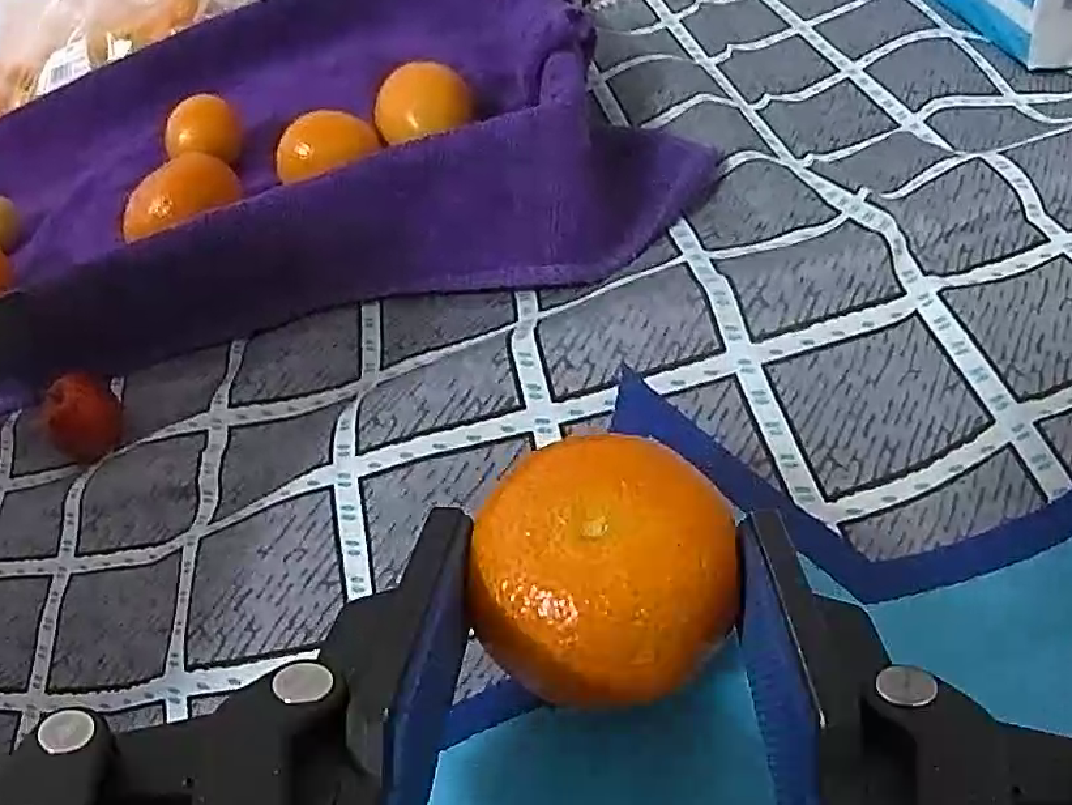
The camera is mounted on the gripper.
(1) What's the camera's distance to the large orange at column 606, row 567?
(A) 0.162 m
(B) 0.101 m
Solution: B
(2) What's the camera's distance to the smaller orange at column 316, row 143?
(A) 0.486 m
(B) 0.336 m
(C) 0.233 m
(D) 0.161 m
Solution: C
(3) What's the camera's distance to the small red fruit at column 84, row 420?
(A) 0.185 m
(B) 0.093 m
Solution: A
